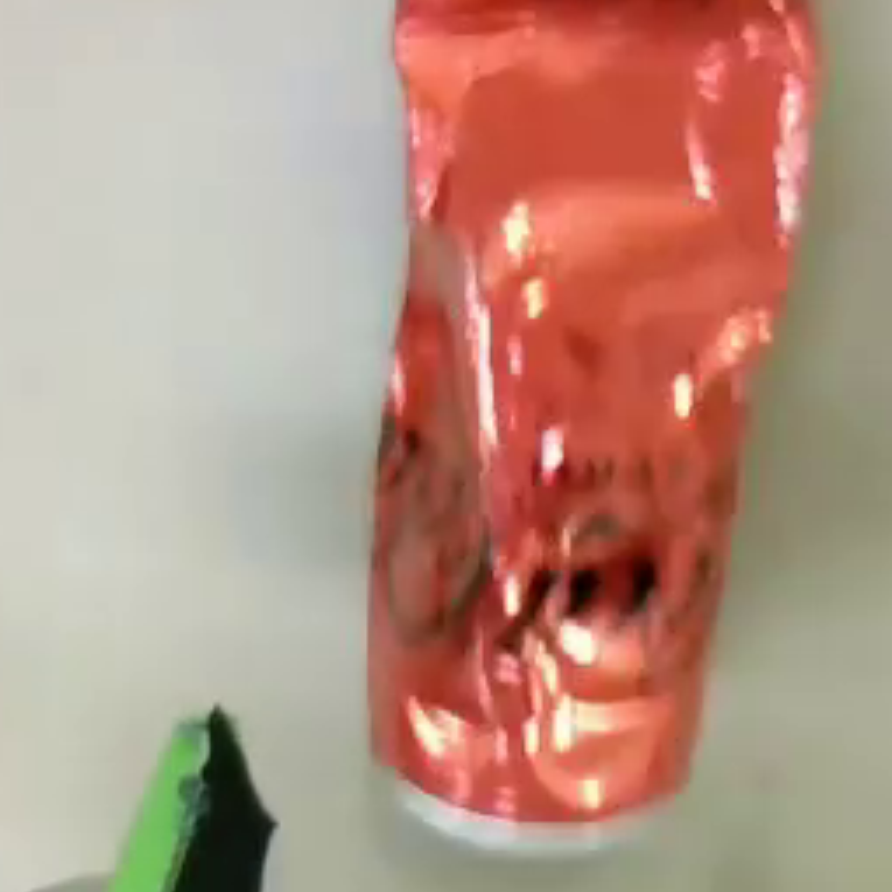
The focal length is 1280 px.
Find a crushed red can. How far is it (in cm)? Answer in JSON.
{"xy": [606, 54], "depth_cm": 14.5}
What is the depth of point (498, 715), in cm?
16.8
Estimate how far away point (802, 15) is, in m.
0.15
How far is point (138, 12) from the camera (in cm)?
19.2
